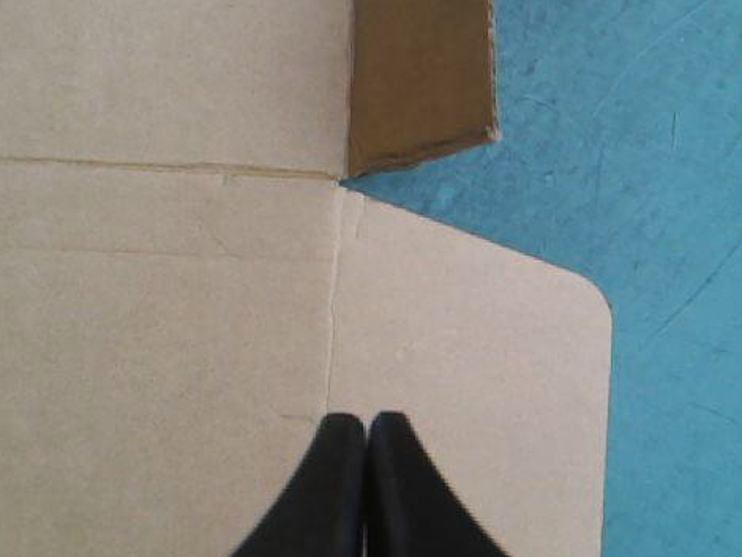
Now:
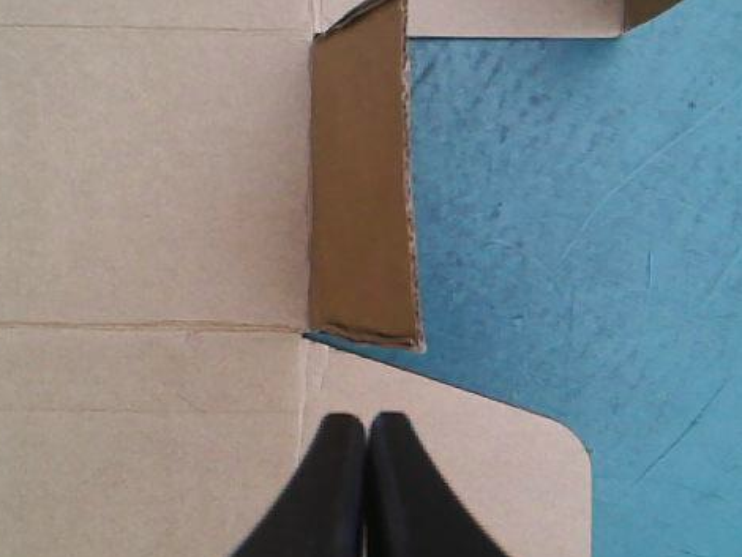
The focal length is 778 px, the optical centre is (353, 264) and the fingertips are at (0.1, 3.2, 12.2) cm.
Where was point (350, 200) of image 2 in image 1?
[409, 26]
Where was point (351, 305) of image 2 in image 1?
[403, 129]
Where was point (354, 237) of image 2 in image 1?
[413, 62]
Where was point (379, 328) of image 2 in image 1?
[442, 137]
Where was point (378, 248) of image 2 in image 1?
[444, 53]
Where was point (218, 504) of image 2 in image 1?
[251, 348]
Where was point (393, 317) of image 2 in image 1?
[463, 118]
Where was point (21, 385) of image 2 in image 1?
[53, 223]
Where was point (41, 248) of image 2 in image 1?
[78, 84]
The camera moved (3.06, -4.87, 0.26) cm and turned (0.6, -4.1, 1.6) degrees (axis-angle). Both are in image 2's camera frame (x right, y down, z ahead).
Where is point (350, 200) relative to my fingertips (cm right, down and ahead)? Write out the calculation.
Match in image 1: (409, 26)
Lens distortion: small
Without the rotation = (409, 26) rotated by (-0.6, 4.1, -1.6) degrees = (458, 31)
Parallax in y = 31 - 200 = -169 px
Pixels from centre = 31 - 264 = -233 px
Depth = (focal length * move down - pixels from centre * move ahead) / parallax = (778 * (-4.87) - (-233) * 0.26) / (-169) = (-3788.86 - (-60.58)) / (-169) = -3728.28 / (-169) = 22.1 cm
Right of the camera = (x - centre x) * depth / focal length = (350 - 353) * 22.1 / 778 = -0.1 cm
Down from the camera = (y - centre y) * depth / focal length = (200 - 264) * 22.1 / 778 = -1.8 cm
Offset = (right, down, depth) - fingertips = (-0.1, -1.8, 22.1) - (0.1, 3.2, 12.2) = (-0.2, -5.0, 9.9) cm
Between the fingers? no
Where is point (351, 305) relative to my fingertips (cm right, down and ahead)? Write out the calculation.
Match in image 1: (403, 129)
Lens distortion: small
Without the rotation = (403, 129) rotated by (-0.6, 4.1, -1.6) degrees = (455, 134)
Parallax in y = 134 - 305 = -171 px
Pixels from centre = 134 - 264 = -130 px
Depth = (focal length * move down - pixels from centre * move ahead) / parallax = (778 * (-4.87) - (-130) * 0.26) / (-171) = (-3788.86 - (-33.8)) / (-171) = -3755.06 / (-171) = 22.0 cm
Right of the camera = (x - centre x) * depth / focal length = (351 - 353) * 22.0 / 778 = -0.1 cm
Down from the camera = (y - centre y) * depth / focal length = (305 - 264) * 22.0 / 778 = 1.2 cm
Offset = (right, down, depth) - fingertips = (-0.1, 1.2, 22.0) - (0.1, 3.2, 12.2) = (-0.2, -2.0, 9.8) cm
Between the fingers? no
